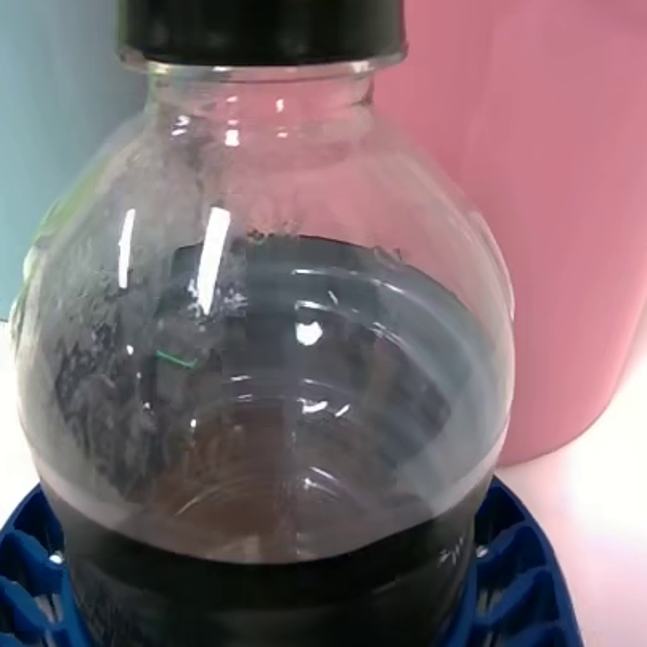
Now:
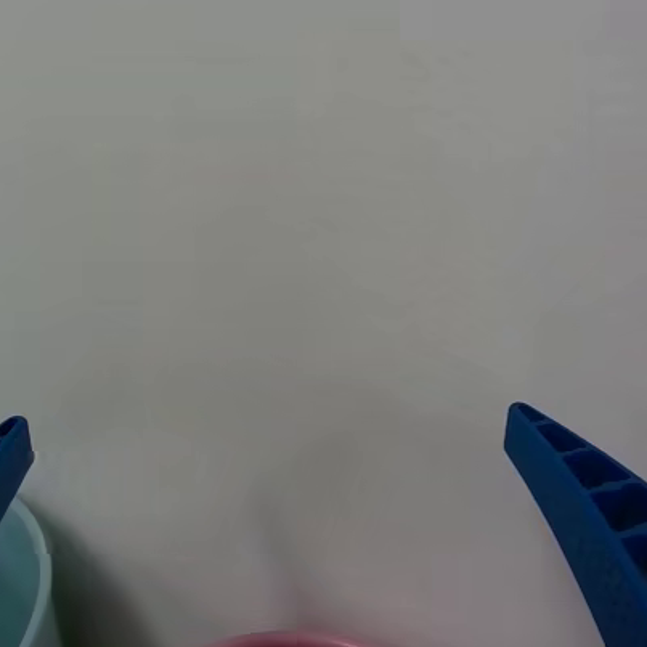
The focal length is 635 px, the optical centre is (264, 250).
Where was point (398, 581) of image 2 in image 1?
out of view
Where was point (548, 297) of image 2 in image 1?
out of view
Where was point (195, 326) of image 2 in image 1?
out of view
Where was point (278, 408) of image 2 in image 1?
out of view
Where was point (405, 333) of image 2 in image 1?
out of view
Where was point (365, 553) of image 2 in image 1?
out of view
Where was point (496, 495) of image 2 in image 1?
out of view
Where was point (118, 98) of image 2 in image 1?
out of view
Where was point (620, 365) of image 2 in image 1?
out of view
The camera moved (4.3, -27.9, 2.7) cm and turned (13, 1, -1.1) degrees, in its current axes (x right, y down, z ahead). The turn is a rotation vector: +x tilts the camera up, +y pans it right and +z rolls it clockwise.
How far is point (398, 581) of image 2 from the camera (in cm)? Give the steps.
Same point in image 1: out of view, so can't triangulate
Depth by eye ≈ 22.9 cm
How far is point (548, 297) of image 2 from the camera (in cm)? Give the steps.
Same point in image 1: out of view, so can't triangulate
Depth by eye ≈ 17.2 cm
